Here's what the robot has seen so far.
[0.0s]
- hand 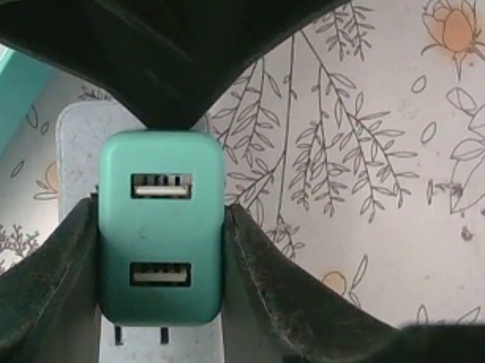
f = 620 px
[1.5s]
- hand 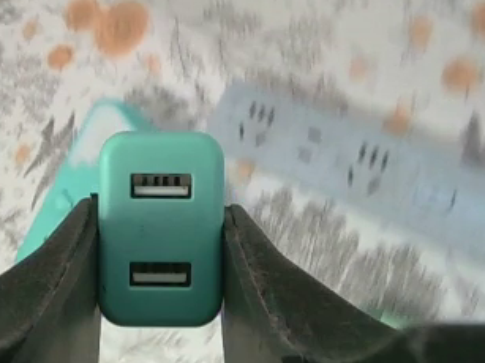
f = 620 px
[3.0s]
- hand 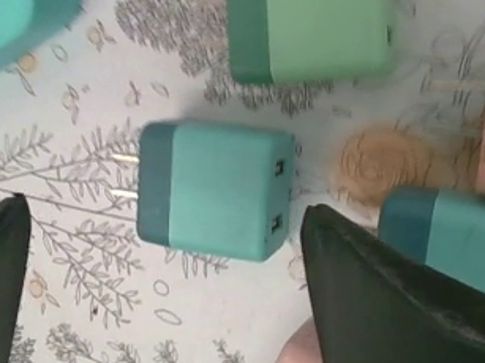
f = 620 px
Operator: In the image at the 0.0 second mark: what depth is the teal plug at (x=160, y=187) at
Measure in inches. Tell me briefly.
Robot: About 5.0 inches.
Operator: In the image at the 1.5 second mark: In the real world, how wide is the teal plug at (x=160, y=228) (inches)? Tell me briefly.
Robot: It's about 1.0 inches across.
